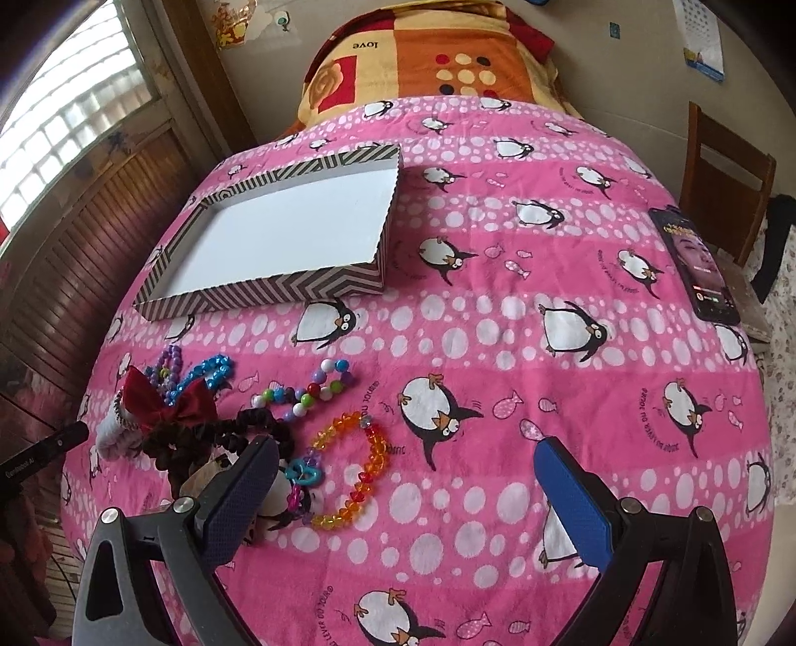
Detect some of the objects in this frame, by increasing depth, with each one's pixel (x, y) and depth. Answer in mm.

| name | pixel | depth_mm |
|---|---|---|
| dark brown scrunchie | [178, 450] | 176 |
| multicolored beaded bracelet | [306, 471] | 178 |
| dark red hair bow | [195, 405] | 193 |
| multicolored beaded bracelet | [301, 400] | 195 |
| striped cardboard box lid | [327, 283] | 229 |
| blue beaded bracelet | [220, 367] | 236 |
| multicolored beaded bracelet | [164, 376] | 238 |

